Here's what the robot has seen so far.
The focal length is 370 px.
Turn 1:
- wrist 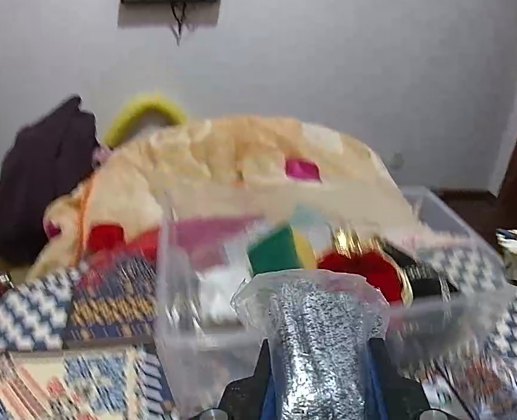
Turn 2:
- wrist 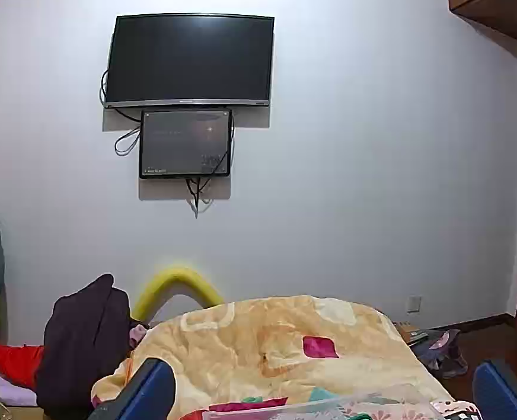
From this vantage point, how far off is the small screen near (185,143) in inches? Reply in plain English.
Looking through the camera, the small screen near (185,143) is about 59.7 inches away.

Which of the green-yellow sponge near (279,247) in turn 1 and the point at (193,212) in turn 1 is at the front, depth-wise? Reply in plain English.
The green-yellow sponge near (279,247) in turn 1 and the point at (193,212) in turn 1 differ in depth, and the closer of them is the green-yellow sponge near (279,247) in turn 1.

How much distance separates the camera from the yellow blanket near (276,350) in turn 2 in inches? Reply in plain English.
From where the picture was taken, the yellow blanket near (276,350) in turn 2 is about 32.3 inches away.

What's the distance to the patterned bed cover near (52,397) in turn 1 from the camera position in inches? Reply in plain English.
The patterned bed cover near (52,397) in turn 1 sits 8.1 inches from the camera.

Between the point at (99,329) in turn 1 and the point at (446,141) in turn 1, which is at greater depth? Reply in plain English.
Seen from the camera, of the point at (99,329) in turn 1 and the point at (446,141) in turn 1 the further one is the point at (446,141) in turn 1.

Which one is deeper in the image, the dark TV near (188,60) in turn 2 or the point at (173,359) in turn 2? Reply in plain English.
Between the point at (173,359) in turn 2 and the dark TV near (188,60) in turn 2, the one lying at greater depth is the dark TV near (188,60) in turn 2.

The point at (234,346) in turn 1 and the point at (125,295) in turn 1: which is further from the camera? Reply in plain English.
In terms of distance to the camera, between the point at (234,346) in turn 1 and the point at (125,295) in turn 1 the larger belongs to the point at (125,295) in turn 1.

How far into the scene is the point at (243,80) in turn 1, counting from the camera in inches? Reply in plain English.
The z-distance from the camera to the point at (243,80) in turn 1 is 60.0 inches.

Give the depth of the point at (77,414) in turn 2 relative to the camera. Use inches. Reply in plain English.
The camera sees the point at (77,414) in turn 2 at a depth of 28.0 inches.

